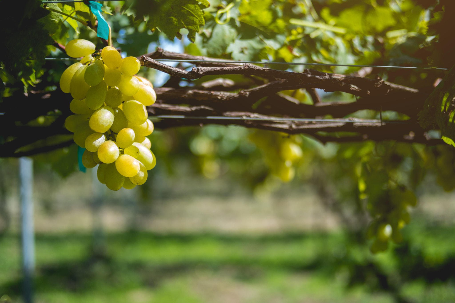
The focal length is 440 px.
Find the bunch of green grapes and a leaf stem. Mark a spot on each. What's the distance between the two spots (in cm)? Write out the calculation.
Bunch of green grapes: pixel (110, 114), depth ≈ 55.7 cm
Leaf stem: pixel (68, 15), depth ≈ 61.1 cm
Difference across the image ≈ 15.9 cm
Depth difference = 61.1 − 55.7 = 5.4 cm
Distance = √(difference across the image² + depth difference²) = √(15.9² + 5.4²) = 16.8 cm
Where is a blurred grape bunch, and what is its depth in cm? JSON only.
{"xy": [279, 152], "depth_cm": 116.6}
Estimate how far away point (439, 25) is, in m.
0.690
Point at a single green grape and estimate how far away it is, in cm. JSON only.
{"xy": [78, 84], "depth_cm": 55.4}
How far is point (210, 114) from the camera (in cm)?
67.2
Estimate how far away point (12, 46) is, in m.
0.587
